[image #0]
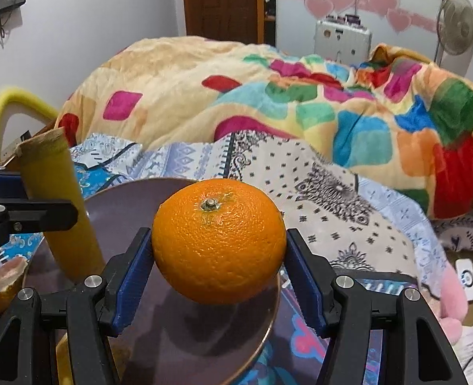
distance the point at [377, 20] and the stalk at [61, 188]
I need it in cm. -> 203.8
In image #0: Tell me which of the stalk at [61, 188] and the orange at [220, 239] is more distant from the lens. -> stalk
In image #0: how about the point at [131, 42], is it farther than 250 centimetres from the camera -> No.
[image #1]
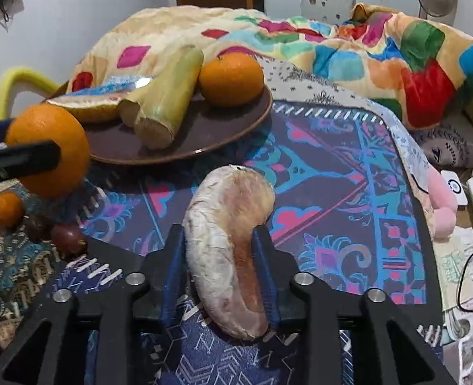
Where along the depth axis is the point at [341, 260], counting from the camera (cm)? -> 12.5
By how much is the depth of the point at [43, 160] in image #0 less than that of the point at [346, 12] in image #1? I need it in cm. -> 105.0
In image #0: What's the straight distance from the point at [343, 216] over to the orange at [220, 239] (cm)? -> 16.3
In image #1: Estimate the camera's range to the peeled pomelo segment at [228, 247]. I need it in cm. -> 10.8
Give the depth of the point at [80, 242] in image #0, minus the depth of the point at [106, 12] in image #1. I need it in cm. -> -114.7
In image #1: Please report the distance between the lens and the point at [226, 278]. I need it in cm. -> 9.8
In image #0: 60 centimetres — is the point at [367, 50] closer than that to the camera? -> No.
